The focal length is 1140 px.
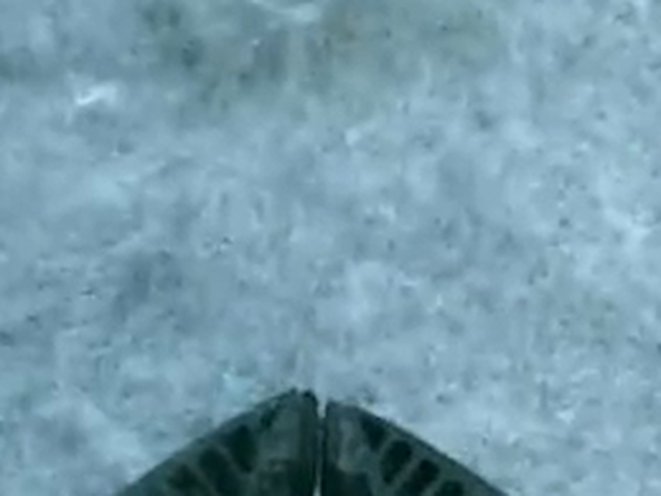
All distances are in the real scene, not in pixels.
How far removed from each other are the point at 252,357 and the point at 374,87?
3.6cm

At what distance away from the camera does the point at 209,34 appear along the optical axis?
14.3 centimetres

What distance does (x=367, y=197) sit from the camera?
14.0cm

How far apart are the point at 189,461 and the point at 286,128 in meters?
0.046

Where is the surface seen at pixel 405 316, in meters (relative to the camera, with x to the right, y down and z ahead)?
(0.009, 0.008, 0.138)

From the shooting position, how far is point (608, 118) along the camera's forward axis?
140 mm

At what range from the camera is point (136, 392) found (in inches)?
5.44

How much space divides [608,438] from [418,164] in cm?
4.0

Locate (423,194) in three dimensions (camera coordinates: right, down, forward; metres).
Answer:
(0.011, -0.007, 0.140)

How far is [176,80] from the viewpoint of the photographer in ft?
0.467

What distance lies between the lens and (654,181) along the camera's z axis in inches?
5.46

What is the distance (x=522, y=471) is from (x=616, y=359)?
17 millimetres

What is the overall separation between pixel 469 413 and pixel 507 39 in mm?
46

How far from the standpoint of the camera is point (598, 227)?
138 millimetres

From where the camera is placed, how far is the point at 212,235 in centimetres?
14.0

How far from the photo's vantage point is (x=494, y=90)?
141mm

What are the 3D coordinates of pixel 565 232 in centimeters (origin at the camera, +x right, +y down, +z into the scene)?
(2.9, -0.2, 13.8)
